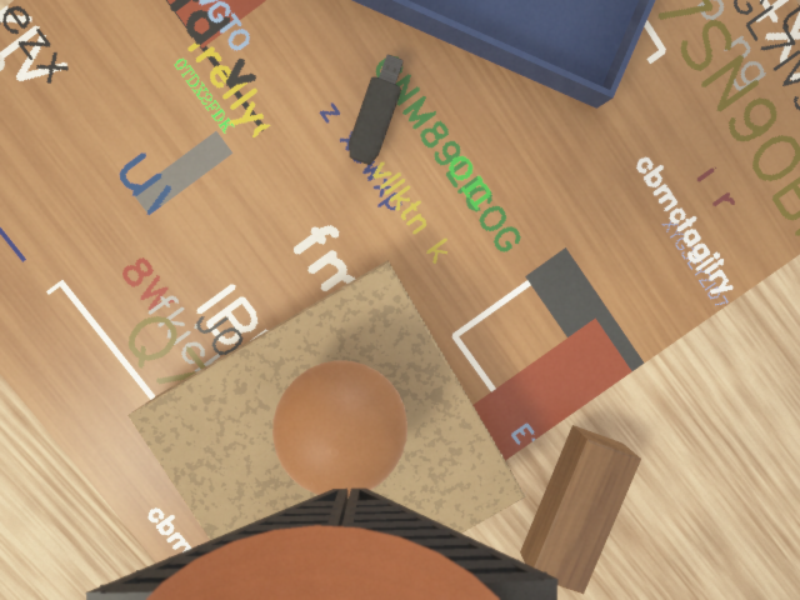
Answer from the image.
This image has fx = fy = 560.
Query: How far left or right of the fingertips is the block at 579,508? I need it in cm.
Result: Maybe 10 centimeters right.
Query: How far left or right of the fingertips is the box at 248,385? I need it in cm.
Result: Maybe 5 centimeters left.
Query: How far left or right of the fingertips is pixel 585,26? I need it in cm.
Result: Maybe 10 centimeters right.
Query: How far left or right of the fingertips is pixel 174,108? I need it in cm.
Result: Maybe 9 centimeters left.
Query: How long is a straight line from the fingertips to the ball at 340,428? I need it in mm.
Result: Around 53 millimeters to the ball at 340,428.
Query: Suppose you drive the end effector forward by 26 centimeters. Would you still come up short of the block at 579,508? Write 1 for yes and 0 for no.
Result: 0
